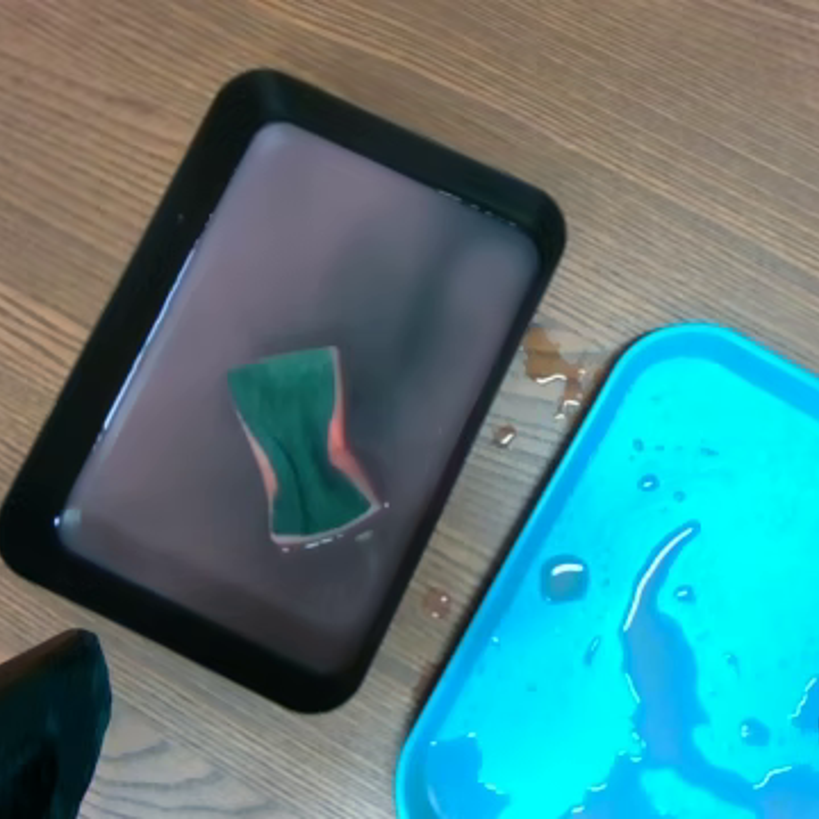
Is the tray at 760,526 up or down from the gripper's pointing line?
Down.
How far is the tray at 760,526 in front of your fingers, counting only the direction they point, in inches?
~10 in.
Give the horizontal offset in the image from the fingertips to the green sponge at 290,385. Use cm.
Left 9 cm.
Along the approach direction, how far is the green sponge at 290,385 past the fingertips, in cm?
~26 cm.
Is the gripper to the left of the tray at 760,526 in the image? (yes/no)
Yes.
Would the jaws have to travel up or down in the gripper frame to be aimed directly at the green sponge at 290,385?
Down.
